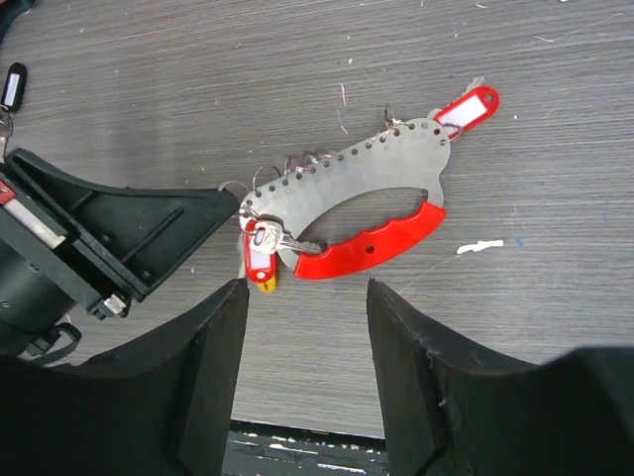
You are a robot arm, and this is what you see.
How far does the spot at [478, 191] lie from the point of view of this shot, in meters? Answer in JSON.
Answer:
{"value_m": 0.273}
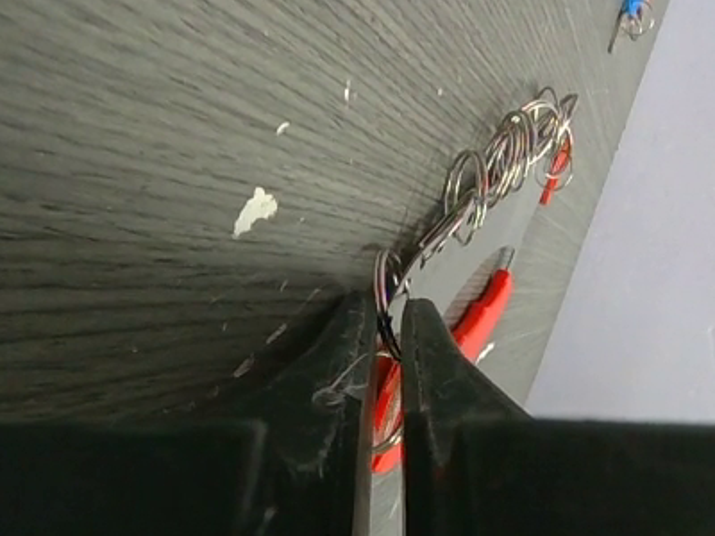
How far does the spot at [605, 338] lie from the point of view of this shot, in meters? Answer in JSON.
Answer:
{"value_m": 0.615}
